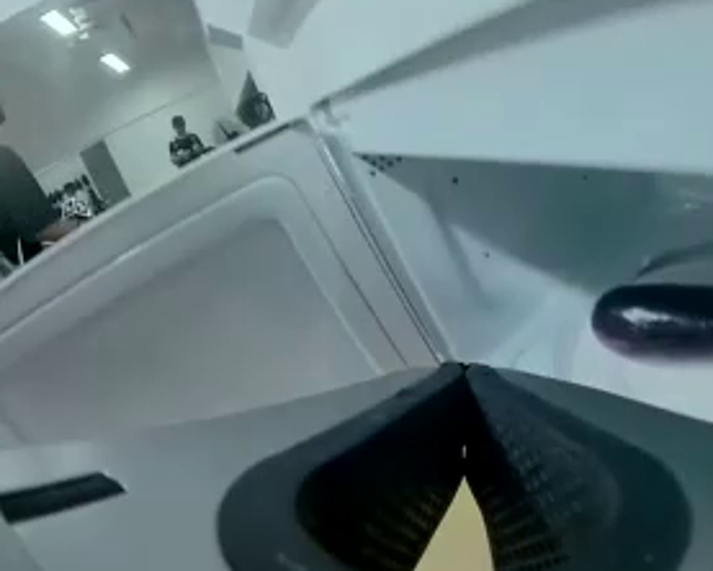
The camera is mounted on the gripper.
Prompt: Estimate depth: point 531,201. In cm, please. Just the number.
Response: 26.7

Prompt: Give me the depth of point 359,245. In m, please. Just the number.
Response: 0.235

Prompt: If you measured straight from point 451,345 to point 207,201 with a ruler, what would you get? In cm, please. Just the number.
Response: 18.0

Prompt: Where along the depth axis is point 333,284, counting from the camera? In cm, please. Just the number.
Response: 24.4

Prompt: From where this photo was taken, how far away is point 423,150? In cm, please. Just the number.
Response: 12.2

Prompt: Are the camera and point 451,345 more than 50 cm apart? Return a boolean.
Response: False

